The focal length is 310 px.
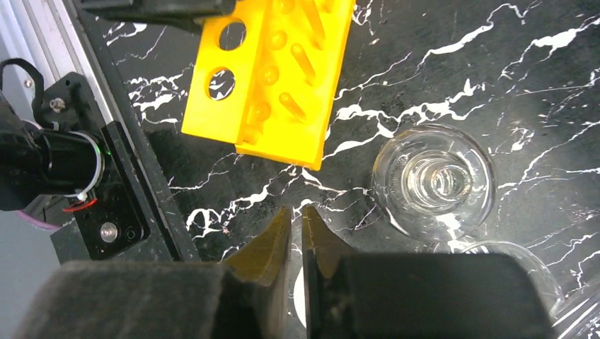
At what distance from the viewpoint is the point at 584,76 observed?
22.3cm

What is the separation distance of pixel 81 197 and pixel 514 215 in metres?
0.390

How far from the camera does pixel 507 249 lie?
9.06 inches

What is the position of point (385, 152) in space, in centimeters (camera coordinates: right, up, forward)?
(7.0, 1.7, 25.2)

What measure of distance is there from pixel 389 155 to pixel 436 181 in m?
0.042

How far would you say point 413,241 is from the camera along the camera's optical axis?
0.247 meters

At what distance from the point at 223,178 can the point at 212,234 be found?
0.177 feet

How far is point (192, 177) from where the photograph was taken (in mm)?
294

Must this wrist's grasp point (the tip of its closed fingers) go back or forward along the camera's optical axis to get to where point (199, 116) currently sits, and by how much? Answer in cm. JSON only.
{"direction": "forward", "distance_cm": 4.0}

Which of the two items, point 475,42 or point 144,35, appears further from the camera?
point 144,35

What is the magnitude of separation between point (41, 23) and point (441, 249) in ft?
1.578

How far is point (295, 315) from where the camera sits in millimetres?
265

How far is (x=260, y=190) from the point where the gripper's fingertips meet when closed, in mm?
131

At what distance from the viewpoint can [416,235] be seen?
0.245 metres

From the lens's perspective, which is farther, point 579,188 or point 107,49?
point 107,49

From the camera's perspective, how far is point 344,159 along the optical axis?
26.1 centimetres

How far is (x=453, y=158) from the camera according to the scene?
0.241 metres

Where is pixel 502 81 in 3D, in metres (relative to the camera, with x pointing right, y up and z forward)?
(0.157, 0.071, 0.236)

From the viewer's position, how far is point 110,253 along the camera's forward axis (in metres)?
0.307

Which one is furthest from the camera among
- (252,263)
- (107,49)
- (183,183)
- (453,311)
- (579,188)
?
(107,49)

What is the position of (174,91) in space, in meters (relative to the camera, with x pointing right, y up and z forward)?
(-0.125, 0.080, 0.302)

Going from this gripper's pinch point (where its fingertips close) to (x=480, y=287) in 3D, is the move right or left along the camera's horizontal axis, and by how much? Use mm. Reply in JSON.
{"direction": "right", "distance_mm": 27}

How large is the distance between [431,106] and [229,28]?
19.8 cm

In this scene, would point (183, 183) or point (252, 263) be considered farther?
point (183, 183)

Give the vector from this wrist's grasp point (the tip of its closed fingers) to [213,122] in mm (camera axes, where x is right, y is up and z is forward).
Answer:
(-45, 48, 37)

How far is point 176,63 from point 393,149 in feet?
0.735

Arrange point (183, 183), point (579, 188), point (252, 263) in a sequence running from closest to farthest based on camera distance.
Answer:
point (252, 263) < point (579, 188) < point (183, 183)
